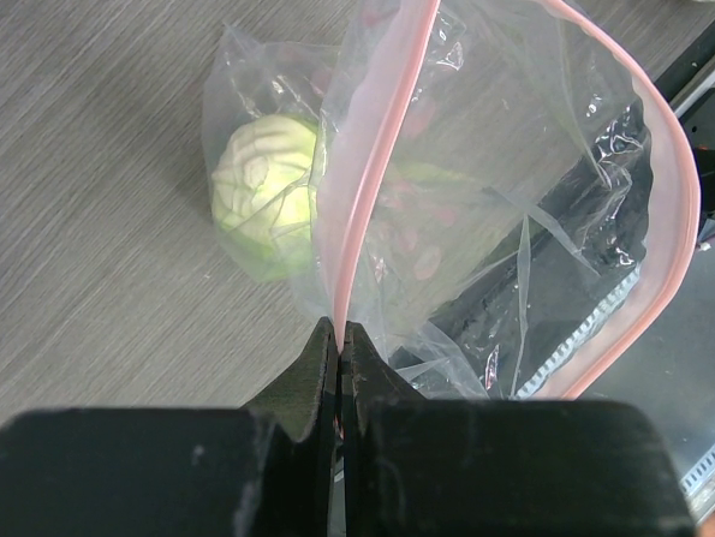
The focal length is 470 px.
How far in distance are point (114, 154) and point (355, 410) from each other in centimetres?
30.1

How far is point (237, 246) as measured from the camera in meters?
0.298

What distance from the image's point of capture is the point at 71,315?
1.085 ft

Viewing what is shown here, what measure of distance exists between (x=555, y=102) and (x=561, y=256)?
0.146 m

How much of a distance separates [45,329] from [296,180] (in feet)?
0.708

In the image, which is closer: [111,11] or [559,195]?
[111,11]

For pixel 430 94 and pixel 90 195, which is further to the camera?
pixel 430 94

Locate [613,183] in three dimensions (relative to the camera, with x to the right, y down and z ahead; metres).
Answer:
(0.251, -0.084, 0.462)

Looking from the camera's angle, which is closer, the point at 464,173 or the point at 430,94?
the point at 430,94

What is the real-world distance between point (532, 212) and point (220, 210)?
0.295 m

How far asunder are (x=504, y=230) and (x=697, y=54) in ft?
0.872

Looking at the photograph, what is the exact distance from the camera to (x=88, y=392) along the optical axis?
13.78 inches

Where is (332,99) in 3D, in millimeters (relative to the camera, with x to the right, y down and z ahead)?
(-18, -121, 337)

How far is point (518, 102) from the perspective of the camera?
15.94 inches

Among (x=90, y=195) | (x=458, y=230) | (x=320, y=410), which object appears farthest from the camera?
(x=458, y=230)

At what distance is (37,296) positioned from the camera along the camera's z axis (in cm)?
32.0

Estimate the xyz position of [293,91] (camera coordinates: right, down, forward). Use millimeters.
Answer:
(-46, -127, 339)

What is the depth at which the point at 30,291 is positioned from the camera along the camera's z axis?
317mm

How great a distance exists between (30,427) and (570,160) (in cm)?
47.8

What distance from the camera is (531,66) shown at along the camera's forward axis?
1.316 ft

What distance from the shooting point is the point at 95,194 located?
0.314 m

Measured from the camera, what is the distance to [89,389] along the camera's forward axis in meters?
0.350

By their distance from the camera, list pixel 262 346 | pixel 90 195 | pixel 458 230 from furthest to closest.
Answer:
pixel 458 230 → pixel 262 346 → pixel 90 195
